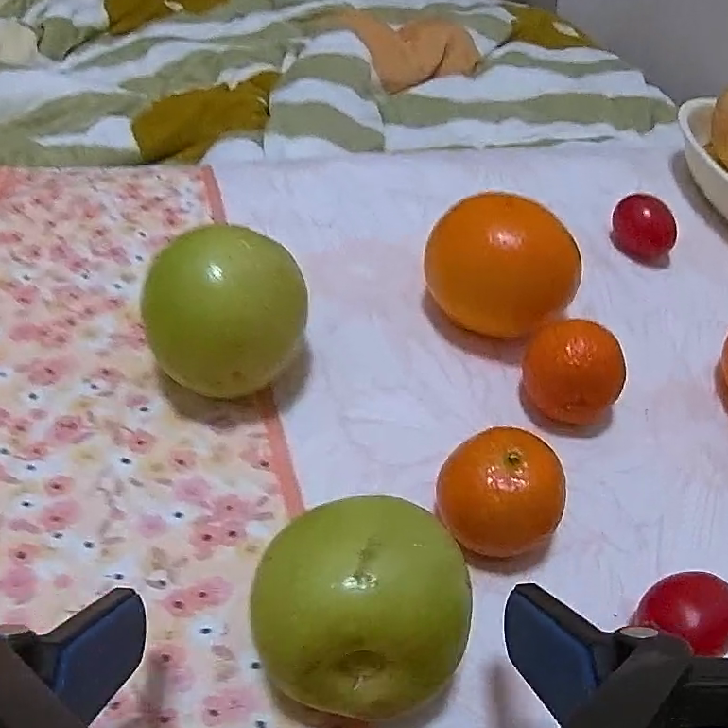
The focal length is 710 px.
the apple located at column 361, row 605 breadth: 5.0 centimeters
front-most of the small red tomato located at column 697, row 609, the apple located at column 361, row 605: The apple
